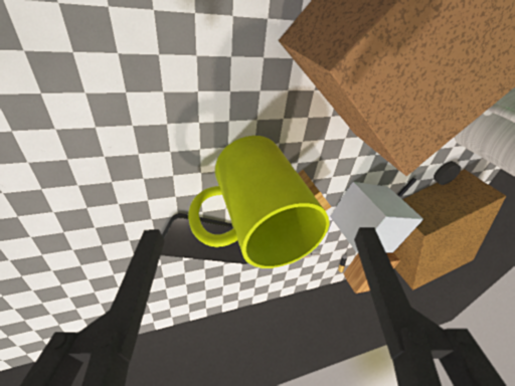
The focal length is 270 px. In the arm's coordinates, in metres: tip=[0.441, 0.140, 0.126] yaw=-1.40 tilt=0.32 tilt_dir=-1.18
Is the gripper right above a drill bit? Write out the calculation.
Drill bit: at (406, 187)
Going straight down, the gripper lands at: (201, 101)
Error right in the picture: about 0.294 m
Error up in the picture: about -0.174 m
Picture right, in the arm's axes = (cos(yaw), sin(yaw)) = (cos(-1.40), sin(-1.40)) = (0.170, -0.985)
Picture up, in the arm's axes = (-sin(yaw), cos(yaw)) = (0.985, 0.170)
Move = error right * picture right + error up * picture up = 0.294 * (0.170, -0.985) + (-0.174) * (0.985, 0.170) = (-0.121, -0.319) m
Goal = tip + move = (0.441, 0.140) + (-0.121, -0.319) = (0.320, -0.179) m
Length of the move = sqrt((-0.121)^2 + (-0.319)^2) = 0.341 m
Lined up (within 0.02 m)? 0.341 >= 0.02, so no
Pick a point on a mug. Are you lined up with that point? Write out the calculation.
Mug: at (258, 197)
Going straight down, the gripper lands at: (201, 101)
Error right in the picture: about 0.024 m
Error up in the picture: about -0.047 m
Picture right, in the arm's axes = (cos(yaw), sin(yaw)) = (cos(-1.40), sin(-1.40)) = (0.170, -0.985)
Picture up, in the arm's axes = (-sin(yaw), cos(yaw)) = (0.985, 0.170)
Move = error right * picture right + error up * picture up = 0.024 * (0.170, -0.985) + (-0.047) * (0.985, 0.170) = (-0.042, -0.032) m
Goal = tip + move = (0.441, 0.140) + (-0.042, -0.032) = (0.399, 0.108) m
Length of the move = sqrt((-0.042)^2 + (-0.032)^2) = 0.053 m
Lined up (within 0.02 m)? 0.053 >= 0.02, so no
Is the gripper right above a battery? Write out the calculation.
Battery: at (342, 262)
Going straight down, the gripper lands at: (201, 101)
Error right in the picture: about 0.213 m
Error up in the picture: about -0.334 m
Picture right, in the arm's axes = (cos(yaw), sin(yaw)) = (cos(-1.40), sin(-1.40)) = (0.170, -0.985)
Picture up, in the arm's axes = (-sin(yaw), cos(yaw)) = (0.985, 0.170)
Move = error right * picture right + error up * picture up = 0.213 * (0.170, -0.985) + (-0.334) * (0.985, 0.170) = (-0.293, -0.267) m
Goal = tip + move = (0.441, 0.140) + (-0.293, -0.267) = (0.148, -0.127) m
Length of the move = sqrt((-0.293)^2 + (-0.267)^2) = 0.396 m
Lined up (within 0.02 m)? 0.396 >= 0.02, so no
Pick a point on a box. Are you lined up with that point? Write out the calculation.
Box: at (406, 67)
Going straight down, the gripper lands at: (201, 101)
Error right in the picture: about 0.131 m
Error up in the picture: about 0.040 m
Picture right, in the arm's axes = (cos(yaw), sin(yaw)) = (cos(-1.40), sin(-1.40)) = (0.170, -0.985)
Picture up, in the arm's axes = (-sin(yaw), cos(yaw)) = (0.985, 0.170)
Move = error right * picture right + error up * picture up = 0.131 * (0.170, -0.985) + 0.040 * (0.985, 0.170) = (0.062, -0.122) m
Goal = tip + move = (0.441, 0.140) + (0.062, -0.122) = (0.503, 0.018) m
Length of the move = sqrt(0.062^2 + (-0.122)^2) = 0.137 m
Lined up (within 0.02 m)? 0.137 >= 0.02, so no
